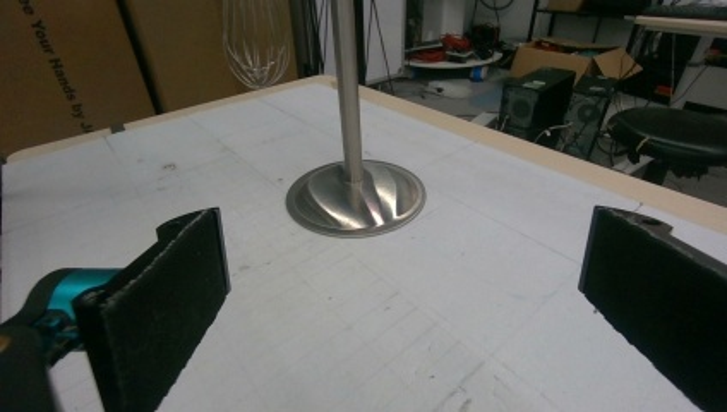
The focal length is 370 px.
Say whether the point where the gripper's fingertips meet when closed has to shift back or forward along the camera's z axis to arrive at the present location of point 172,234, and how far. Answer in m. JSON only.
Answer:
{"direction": "back", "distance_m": 0.040}

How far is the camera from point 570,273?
294mm

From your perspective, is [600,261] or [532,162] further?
[532,162]

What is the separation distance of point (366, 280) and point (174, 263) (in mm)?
237

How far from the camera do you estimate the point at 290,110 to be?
626mm

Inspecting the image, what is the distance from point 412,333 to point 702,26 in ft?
4.662

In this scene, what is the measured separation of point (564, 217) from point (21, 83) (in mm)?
1882

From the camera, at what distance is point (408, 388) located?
222 millimetres

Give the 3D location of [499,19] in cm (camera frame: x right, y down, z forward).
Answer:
(117.7, -159.8, 319.1)

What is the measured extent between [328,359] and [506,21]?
3.595 m

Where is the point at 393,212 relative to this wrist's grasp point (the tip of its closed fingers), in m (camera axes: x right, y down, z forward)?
(0.021, 0.000, 0.250)

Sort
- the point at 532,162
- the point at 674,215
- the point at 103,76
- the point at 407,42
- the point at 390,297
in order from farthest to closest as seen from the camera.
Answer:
the point at 407,42 → the point at 103,76 → the point at 532,162 → the point at 674,215 → the point at 390,297

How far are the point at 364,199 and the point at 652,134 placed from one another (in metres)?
0.962

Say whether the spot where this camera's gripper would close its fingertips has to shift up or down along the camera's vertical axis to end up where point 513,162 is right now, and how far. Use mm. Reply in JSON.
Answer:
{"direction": "up", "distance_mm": 59}

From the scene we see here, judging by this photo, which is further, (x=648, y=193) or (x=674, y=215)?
(x=648, y=193)

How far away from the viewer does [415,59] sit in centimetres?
297.1

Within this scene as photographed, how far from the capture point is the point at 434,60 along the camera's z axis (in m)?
2.952

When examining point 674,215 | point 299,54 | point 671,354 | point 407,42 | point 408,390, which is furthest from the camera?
point 407,42

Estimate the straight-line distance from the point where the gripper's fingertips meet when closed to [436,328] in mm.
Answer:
170

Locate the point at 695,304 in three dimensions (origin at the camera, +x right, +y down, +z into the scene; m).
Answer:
(0.055, 0.017, 0.062)

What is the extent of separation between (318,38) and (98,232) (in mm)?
1810

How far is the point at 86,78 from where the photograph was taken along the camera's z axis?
1.510 m

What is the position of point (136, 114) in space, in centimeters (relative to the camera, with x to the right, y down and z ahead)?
(-102.4, -41.2, 167.2)

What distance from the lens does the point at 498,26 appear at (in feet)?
10.421

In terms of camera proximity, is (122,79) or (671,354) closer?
(671,354)

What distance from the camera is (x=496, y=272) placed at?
0.299 metres

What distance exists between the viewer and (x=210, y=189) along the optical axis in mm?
426
